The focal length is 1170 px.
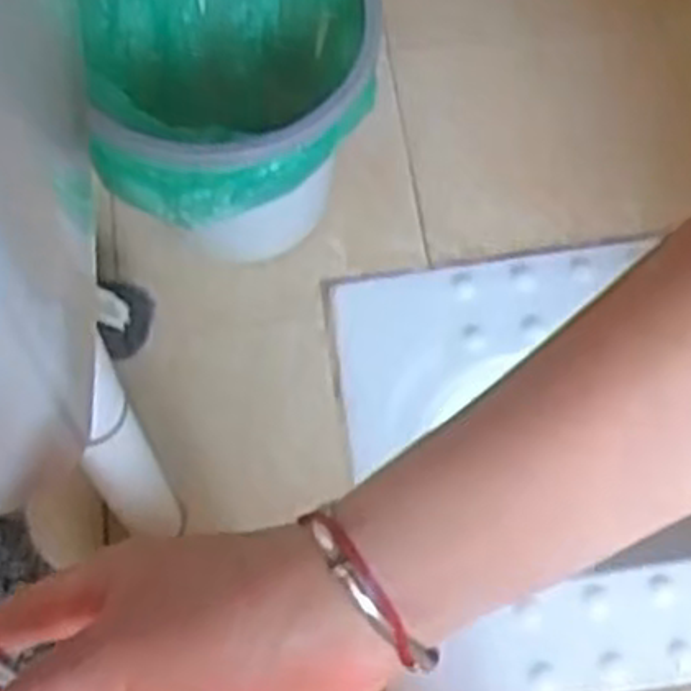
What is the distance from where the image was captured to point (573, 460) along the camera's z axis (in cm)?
29.9

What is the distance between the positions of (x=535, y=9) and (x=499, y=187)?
286mm

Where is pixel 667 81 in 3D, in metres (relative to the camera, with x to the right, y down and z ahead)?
(0.374, -0.308, 1.332)

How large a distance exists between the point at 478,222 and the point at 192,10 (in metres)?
0.344

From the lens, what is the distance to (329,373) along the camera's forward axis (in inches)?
43.30

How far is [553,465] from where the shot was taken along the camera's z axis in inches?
11.79

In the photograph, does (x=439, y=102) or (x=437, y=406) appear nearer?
(x=437, y=406)

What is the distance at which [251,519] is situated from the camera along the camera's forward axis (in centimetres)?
102.3

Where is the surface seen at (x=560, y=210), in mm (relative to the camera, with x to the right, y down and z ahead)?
(218, -136, 1171)

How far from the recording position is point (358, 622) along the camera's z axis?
31.8 cm

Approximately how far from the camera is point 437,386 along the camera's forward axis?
1093 millimetres

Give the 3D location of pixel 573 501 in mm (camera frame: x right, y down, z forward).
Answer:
(60, 41, 304)

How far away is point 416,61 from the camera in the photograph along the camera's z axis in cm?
124.5

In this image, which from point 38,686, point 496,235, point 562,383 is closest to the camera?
point 562,383

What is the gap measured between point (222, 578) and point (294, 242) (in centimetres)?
81.2

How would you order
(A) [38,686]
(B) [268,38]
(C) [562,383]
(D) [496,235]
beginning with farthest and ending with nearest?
(D) [496,235] → (B) [268,38] → (A) [38,686] → (C) [562,383]

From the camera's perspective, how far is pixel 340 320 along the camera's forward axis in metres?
1.113

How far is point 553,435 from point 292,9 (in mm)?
805

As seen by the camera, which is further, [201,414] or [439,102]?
[439,102]

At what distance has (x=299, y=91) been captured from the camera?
108.9 cm

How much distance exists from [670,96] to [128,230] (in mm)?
640

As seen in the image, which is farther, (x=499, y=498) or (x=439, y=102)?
(x=439, y=102)

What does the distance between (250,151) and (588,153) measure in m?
0.497
